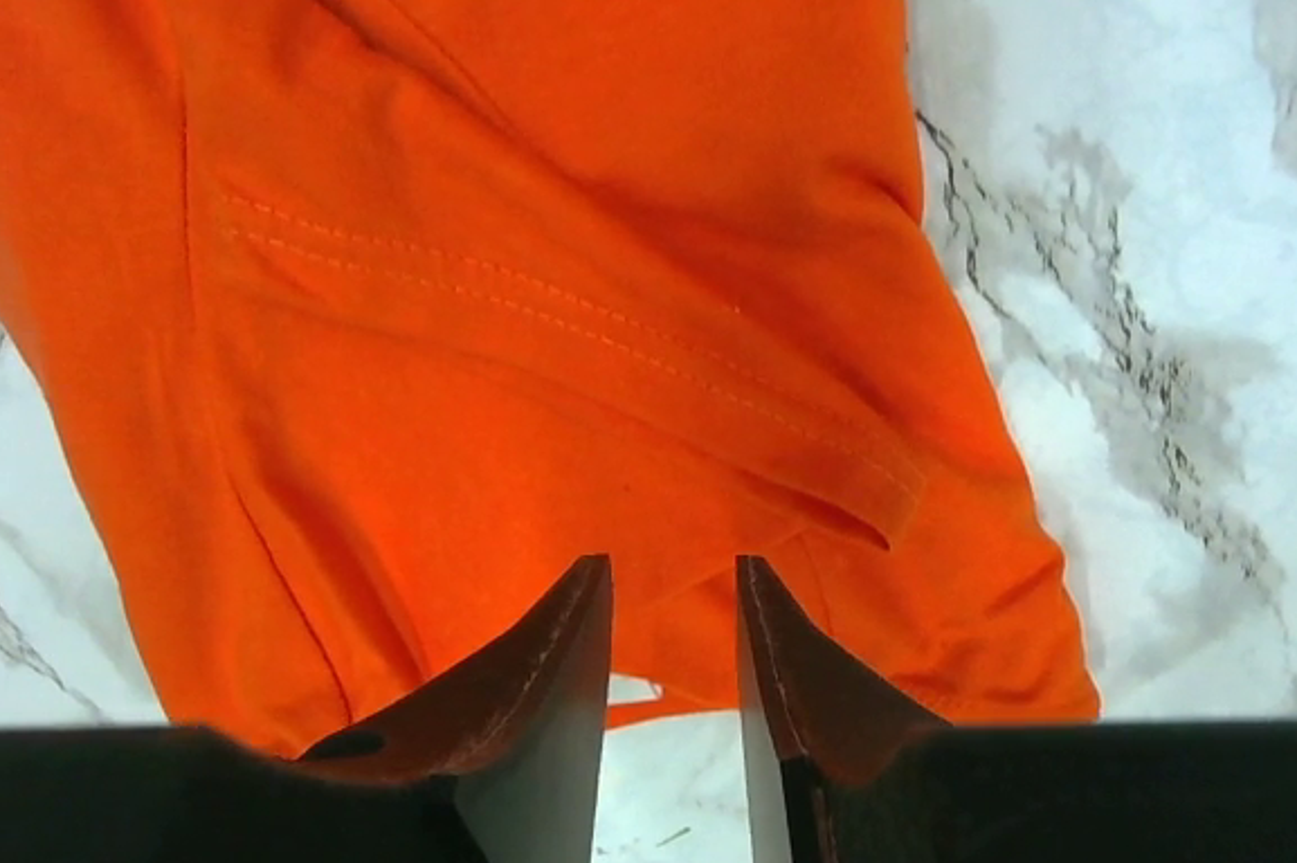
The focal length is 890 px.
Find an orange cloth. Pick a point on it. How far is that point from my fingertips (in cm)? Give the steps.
Where the fingertips would meet: pixel (671, 578), depth ≈ 14.9 cm
Orange cloth: pixel (439, 259), depth ≈ 18.3 cm
Forward = object depth - fingertip depth = 18.3 - 14.9 = 3.4 cm
Right of the fingertips ≈ -5.0 cm
Down from the fingertips ≈ -6.1 cm
Straight-line distance = sqrt(forward^2 + right^2 + down^2) = sqrt(3.4^2 + (-5.0)^2 + (-6.1)^2) = 8.6 cm
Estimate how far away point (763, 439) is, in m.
0.186
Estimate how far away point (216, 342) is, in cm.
19.4
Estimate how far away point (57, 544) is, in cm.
24.1
